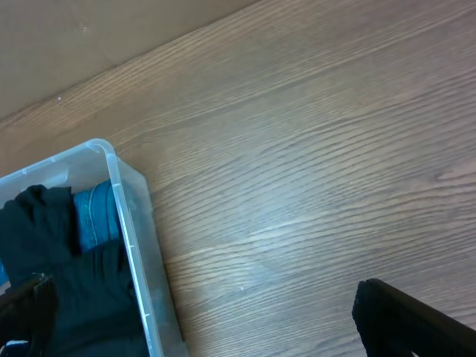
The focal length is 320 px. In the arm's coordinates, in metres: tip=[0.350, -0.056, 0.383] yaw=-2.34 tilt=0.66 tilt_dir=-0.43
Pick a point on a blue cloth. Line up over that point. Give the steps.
Blue cloth: pixel (94, 201)
Where the gripper would land: (274, 252)
Gap right in the image: about -0.251 m
Gap up in the image: about 0.070 m
Image right, in the arm's axes = (cos(yaw), sin(yaw)) = (cos(-2.34), sin(-2.34)) = (-0.696, -0.718)
Image up, in the arm's axes = (-sin(yaw), cos(yaw)) = (0.718, -0.696)
Move = gap right * image right + gap up * image up = -0.251 * (-0.696, -0.718) + 0.070 * (0.718, -0.696) = (0.225, 0.131) m
Target = tip + move = (0.350, -0.056) + (0.225, 0.131) = (0.575, 0.075) m
Distance to move = sqrt(0.225^2 + 0.131^2) = 0.260 m
Lined up to begin with (within 0.02 m)? 0.260 >= 0.02, so no
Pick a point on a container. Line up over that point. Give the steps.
Container: pixel (85, 165)
Where the gripper would land: (274, 252)
Gap right in the image: about -0.258 m
Gap up in the image: about 0.121 m
Image right, in the arm's axes = (cos(yaw), sin(yaw)) = (cos(-2.34), sin(-2.34)) = (-0.696, -0.718)
Image up, in the arm's axes = (-sin(yaw), cos(yaw)) = (0.718, -0.696)
Move = gap right * image right + gap up * image up = -0.258 * (-0.696, -0.718) + 0.121 * (0.718, -0.696) = (0.266, 0.101) m
Target = tip + move = (0.350, -0.056) + (0.266, 0.101) = (0.616, 0.045) m
Distance to move = sqrt(0.266^2 + 0.101^2) = 0.285 m
Lined up to begin with (within 0.02 m)? 0.285 >= 0.02, so no
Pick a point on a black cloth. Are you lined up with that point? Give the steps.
Black cloth: pixel (99, 325)
Where the gripper would land: (274, 252)
Gap right in the image: about -0.216 m
Gap up in the image: about -0.093 m
Image right, in the arm's axes = (cos(yaw), sin(yaw)) = (cos(-2.34), sin(-2.34)) = (-0.696, -0.718)
Image up, in the arm's axes = (-sin(yaw), cos(yaw)) = (0.718, -0.696)
Move = gap right * image right + gap up * image up = -0.216 * (-0.696, -0.718) + (-0.093) * (0.718, -0.696) = (0.084, 0.220) m
Target = tip + move = (0.350, -0.056) + (0.084, 0.220) = (0.434, 0.164) m
Distance to move = sqrt(0.084^2 + 0.220^2) = 0.235 m
Lined up (within 0.02 m)? 0.235 >= 0.02, so no
